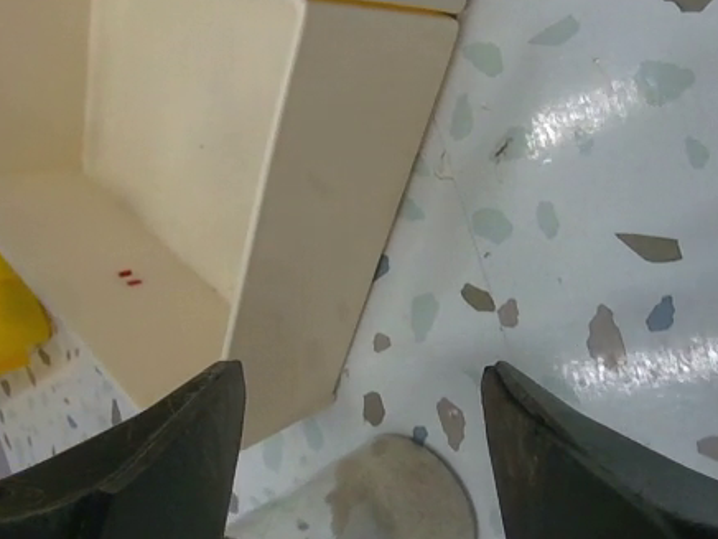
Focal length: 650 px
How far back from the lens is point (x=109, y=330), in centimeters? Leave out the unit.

28.0

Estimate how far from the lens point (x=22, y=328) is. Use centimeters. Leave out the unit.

46.5

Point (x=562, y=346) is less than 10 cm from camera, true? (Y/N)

N.

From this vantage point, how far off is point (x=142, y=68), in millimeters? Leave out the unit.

331

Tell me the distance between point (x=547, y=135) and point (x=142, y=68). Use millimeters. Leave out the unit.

222

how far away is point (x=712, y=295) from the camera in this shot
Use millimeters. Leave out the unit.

175

